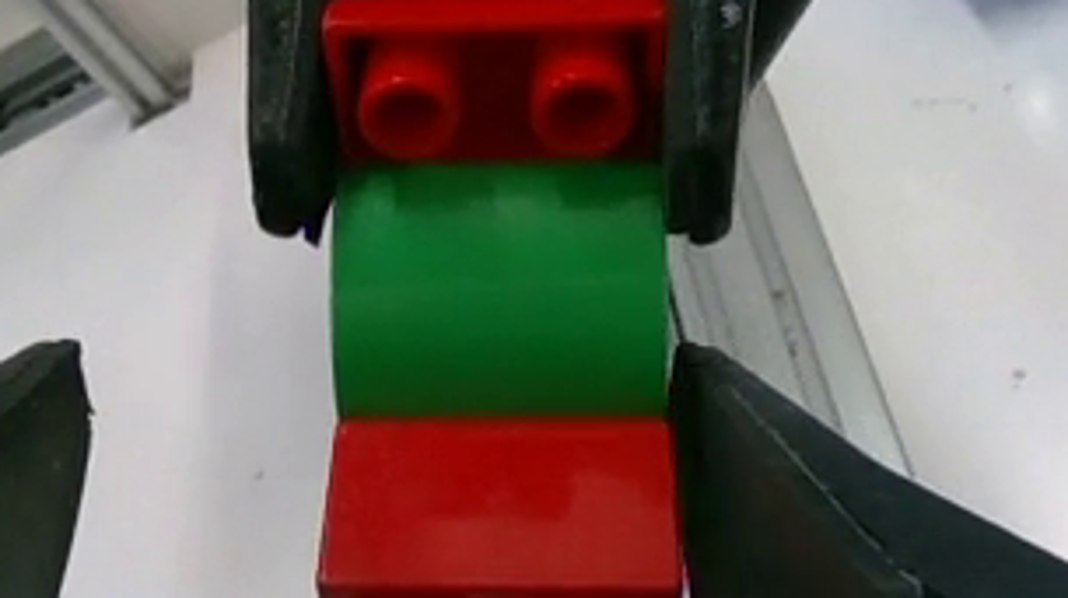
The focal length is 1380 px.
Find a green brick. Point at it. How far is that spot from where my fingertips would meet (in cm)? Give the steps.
Where the fingertips would meet: pixel (372, 373), depth ≈ 14.9 cm
Green brick: pixel (502, 292), depth ≈ 12.7 cm
Ahead = object depth - fingertip depth = 12.7 - 14.9 = -2.2 cm
Right of the fingertips ≈ 1.3 cm
Down from the fingertips ≈ -1.0 cm
Straight-line distance = sqrt(ahead^2 + right^2 + down^2) = sqrt((-2.2)^2 + 1.3^2 + (-1.0)^2) = 2.7 cm
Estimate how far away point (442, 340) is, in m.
0.127
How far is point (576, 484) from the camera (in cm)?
12.3
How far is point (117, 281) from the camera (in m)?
0.809
